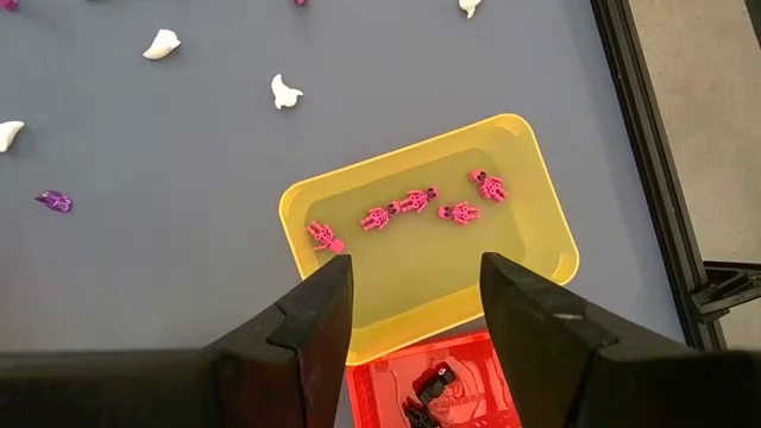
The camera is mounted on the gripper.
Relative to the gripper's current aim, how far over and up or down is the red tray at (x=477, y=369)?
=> 2.8 inches right, 7.0 inches down
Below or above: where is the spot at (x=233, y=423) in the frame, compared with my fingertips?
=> below
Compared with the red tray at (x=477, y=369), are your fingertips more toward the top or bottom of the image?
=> top
